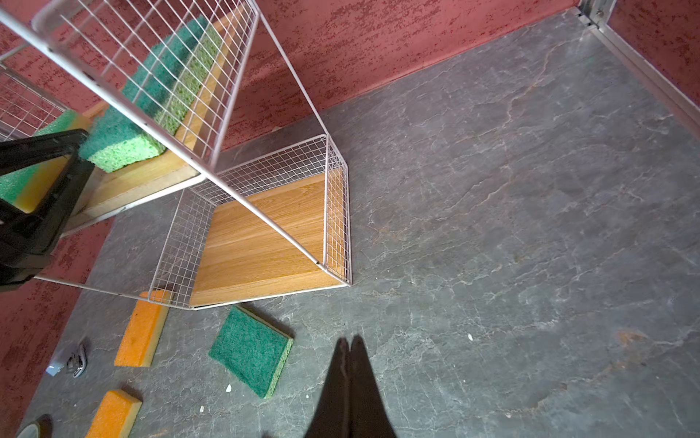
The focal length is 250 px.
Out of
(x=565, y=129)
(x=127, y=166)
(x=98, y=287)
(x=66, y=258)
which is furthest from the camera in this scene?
(x=66, y=258)

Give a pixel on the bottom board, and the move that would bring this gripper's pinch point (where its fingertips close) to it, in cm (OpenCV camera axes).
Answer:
(265, 246), offset (-13.4, 0.3, 32.0)

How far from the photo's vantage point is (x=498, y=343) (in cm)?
25.5

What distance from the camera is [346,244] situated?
0.365m

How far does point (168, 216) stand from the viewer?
0.596m

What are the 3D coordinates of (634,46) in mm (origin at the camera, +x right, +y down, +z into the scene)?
(448, -242, 382)

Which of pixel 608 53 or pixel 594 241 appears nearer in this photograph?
pixel 594 241

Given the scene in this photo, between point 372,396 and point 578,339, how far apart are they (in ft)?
0.916

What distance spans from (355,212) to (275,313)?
0.186m

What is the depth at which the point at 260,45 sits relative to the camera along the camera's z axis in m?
0.447

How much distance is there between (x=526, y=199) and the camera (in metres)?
0.304

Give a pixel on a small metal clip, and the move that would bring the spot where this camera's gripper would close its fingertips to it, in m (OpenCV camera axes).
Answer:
(74, 362), offset (-0.523, 0.220, 0.380)

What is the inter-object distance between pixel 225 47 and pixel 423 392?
13.93 inches

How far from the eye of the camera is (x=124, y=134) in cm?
15.3

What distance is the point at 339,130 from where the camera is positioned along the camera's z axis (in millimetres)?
490

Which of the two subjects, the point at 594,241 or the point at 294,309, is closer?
the point at 594,241

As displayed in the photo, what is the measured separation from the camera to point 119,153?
163mm

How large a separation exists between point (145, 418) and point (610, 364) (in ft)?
1.933

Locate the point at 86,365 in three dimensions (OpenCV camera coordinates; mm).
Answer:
(-505, 277, 479)
